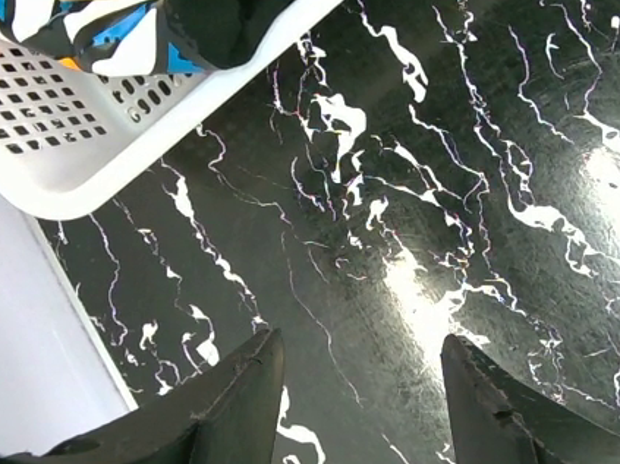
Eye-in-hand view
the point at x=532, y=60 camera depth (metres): 0.345
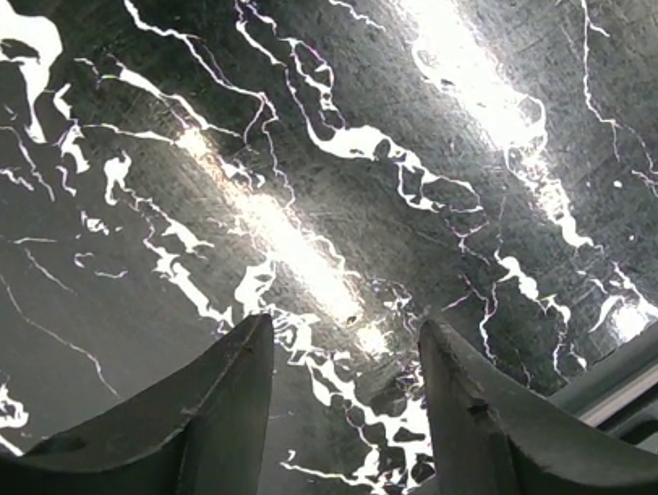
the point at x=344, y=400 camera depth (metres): 0.323
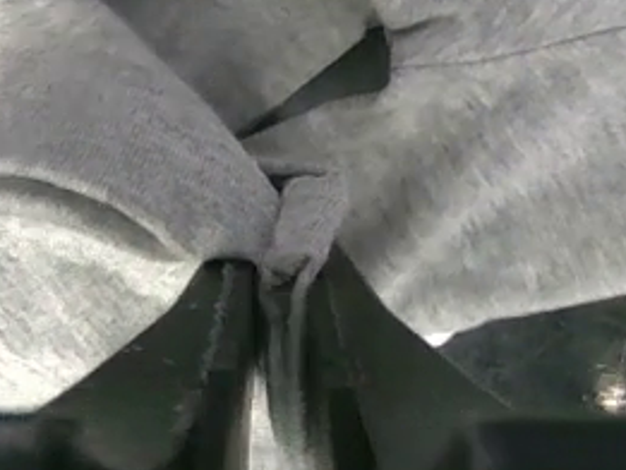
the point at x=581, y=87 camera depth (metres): 0.185
